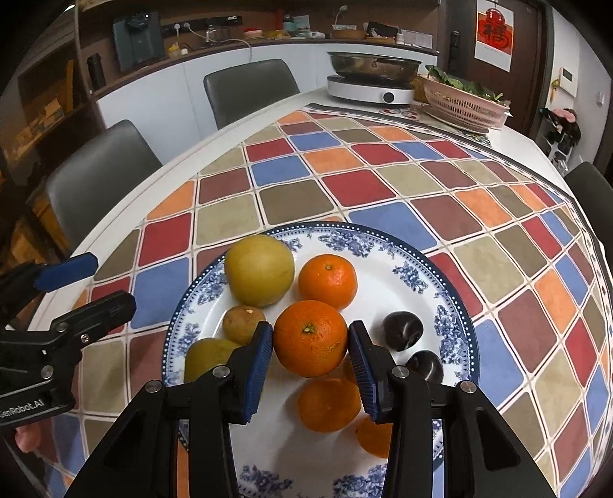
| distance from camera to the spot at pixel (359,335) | 4.1 inches |
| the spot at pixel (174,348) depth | 5.5 inches |
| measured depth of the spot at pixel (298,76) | 47.8 inches |
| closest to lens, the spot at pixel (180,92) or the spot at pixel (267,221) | the spot at pixel (267,221) |
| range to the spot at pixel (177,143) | 30.8 inches |
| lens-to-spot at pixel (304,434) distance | 4.5 inches |
